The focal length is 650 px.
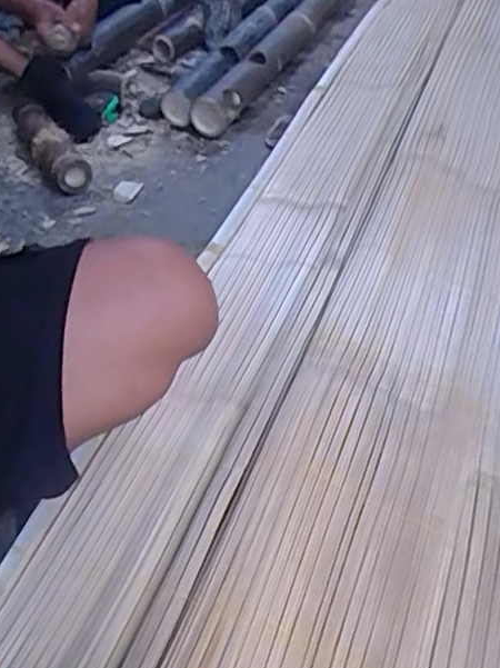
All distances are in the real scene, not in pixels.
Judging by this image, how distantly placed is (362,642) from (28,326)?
0.381m

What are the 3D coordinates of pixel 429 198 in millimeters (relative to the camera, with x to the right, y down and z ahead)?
(294, -220, 1094)

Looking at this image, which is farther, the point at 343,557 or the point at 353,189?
the point at 353,189

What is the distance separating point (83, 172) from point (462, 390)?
34.59 inches

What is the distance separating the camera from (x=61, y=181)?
4.222 ft

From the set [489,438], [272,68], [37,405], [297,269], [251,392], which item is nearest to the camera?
[37,405]

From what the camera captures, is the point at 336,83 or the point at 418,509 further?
the point at 336,83

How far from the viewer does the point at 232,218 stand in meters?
1.110

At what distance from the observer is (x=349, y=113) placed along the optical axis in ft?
4.598

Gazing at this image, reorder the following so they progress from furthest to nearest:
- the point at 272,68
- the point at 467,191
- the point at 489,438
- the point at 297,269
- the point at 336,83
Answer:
the point at 272,68 → the point at 336,83 → the point at 467,191 → the point at 297,269 → the point at 489,438

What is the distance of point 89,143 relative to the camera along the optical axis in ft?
4.757

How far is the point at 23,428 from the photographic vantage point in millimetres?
478

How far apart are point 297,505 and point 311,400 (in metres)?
0.126

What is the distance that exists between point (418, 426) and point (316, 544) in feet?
0.607

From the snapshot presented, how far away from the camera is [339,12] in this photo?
1941 millimetres

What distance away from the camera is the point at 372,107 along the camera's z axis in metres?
1.400

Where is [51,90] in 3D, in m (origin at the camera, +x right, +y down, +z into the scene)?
(-0.450, -0.549, 1.526)

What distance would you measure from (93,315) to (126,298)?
0.025m

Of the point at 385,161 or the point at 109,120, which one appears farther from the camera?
the point at 109,120

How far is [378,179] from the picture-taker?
112.1cm

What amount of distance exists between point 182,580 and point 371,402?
270 millimetres

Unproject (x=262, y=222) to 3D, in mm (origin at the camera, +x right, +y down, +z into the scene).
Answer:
(21, -182, 1098)

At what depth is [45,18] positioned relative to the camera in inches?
56.54
